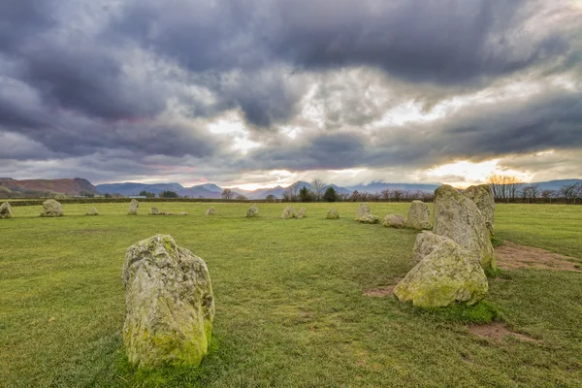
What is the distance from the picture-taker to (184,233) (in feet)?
78.2

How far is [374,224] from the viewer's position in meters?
27.5

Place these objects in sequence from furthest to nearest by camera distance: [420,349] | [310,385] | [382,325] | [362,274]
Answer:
1. [362,274]
2. [382,325]
3. [420,349]
4. [310,385]

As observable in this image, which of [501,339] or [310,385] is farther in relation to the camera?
[501,339]

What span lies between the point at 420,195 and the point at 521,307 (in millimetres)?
69893

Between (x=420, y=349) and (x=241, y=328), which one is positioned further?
(x=241, y=328)

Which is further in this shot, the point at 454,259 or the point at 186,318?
the point at 454,259

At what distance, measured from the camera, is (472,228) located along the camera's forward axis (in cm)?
1231

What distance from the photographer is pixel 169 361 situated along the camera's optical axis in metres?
4.92

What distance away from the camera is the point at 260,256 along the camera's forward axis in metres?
14.9

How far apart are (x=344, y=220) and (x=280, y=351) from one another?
2541cm

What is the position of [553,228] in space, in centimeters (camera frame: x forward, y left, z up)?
(2369, -2092, -275)

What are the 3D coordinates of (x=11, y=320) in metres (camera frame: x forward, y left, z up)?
(7.62, 7.18, -3.25)

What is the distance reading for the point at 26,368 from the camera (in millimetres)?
5473

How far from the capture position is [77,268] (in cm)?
1302

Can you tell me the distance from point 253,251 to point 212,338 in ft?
32.5

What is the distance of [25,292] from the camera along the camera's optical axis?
9.84 metres

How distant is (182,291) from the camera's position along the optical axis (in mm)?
5363

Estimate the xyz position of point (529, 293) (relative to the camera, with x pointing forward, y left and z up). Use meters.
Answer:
(8.93, -7.16, -2.99)

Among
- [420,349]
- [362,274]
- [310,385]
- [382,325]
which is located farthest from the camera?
[362,274]

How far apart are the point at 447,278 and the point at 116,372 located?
7560 mm

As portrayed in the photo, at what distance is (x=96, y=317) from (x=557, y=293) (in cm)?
1305

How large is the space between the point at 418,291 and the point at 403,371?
10.5ft
